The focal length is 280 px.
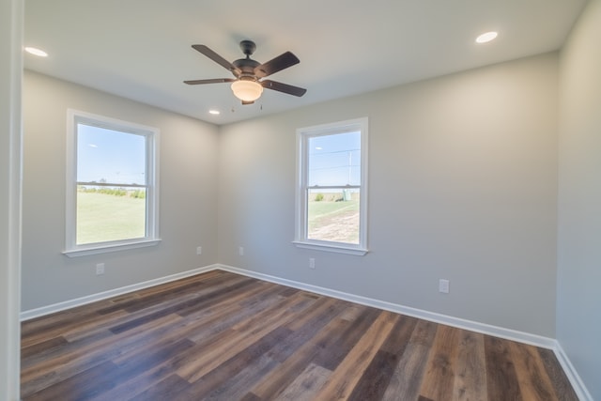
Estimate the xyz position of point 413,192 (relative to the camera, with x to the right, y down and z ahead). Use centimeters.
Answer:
(123, -9, 304)

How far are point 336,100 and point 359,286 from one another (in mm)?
2348

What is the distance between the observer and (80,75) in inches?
116

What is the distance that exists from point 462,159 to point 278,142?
2.38 m

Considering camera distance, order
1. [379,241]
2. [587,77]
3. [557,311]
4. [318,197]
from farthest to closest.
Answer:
[318,197] > [379,241] > [557,311] > [587,77]

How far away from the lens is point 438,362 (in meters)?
2.22

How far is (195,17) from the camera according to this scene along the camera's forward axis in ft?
6.70

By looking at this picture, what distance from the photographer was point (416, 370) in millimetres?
2117

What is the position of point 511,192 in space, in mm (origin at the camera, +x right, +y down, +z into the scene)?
(1924, -77, 2557)

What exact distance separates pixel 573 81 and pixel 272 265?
3712 millimetres

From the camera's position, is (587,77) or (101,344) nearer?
(587,77)

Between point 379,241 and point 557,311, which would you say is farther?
point 379,241

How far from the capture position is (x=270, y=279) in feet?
13.7

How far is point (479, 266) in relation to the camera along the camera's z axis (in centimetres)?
270

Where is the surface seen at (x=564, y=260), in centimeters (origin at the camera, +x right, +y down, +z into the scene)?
(211, 48, 224)

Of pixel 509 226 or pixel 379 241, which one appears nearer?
pixel 509 226

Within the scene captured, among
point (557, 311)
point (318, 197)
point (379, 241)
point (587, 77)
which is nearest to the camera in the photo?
point (587, 77)

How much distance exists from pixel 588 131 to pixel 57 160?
15.4 feet

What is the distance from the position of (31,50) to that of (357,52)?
286cm

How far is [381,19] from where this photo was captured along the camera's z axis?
2041 mm

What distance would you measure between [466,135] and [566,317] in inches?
67.2

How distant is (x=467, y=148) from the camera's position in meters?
2.75

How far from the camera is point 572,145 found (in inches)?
82.8
